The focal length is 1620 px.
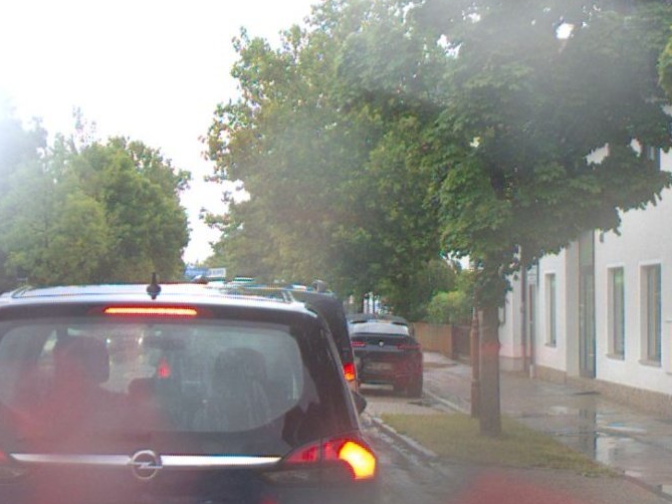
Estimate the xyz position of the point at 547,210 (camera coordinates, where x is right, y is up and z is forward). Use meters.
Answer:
(2.54, 0.47, 19.62)

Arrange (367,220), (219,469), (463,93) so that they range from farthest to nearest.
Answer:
(367,220), (463,93), (219,469)

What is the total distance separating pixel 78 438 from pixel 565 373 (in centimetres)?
3146

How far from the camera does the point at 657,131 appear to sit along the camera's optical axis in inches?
769

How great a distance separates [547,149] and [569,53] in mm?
1084

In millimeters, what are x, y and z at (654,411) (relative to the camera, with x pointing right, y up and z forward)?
(5292, -2535, 27102)

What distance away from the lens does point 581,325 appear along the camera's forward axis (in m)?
36.2

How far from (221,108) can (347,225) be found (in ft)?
25.0

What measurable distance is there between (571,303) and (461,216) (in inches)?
661

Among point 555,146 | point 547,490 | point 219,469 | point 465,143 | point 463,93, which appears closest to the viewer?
point 219,469

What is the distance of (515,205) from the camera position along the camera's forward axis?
19.9 meters

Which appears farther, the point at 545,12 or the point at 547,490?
the point at 545,12

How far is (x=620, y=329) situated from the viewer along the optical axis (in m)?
31.5

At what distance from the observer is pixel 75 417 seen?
17.9 feet

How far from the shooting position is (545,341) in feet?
130

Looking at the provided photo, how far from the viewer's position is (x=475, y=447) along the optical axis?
18.6 meters

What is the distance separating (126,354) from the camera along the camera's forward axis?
5.44 m

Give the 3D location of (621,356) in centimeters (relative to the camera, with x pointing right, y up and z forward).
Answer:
(530, -186, 3037)

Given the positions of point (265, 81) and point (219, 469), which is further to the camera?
point (265, 81)

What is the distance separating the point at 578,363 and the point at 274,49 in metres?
15.0

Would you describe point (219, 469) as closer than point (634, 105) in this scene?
Yes

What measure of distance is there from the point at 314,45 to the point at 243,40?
3.49 metres

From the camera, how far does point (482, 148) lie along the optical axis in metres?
22.3
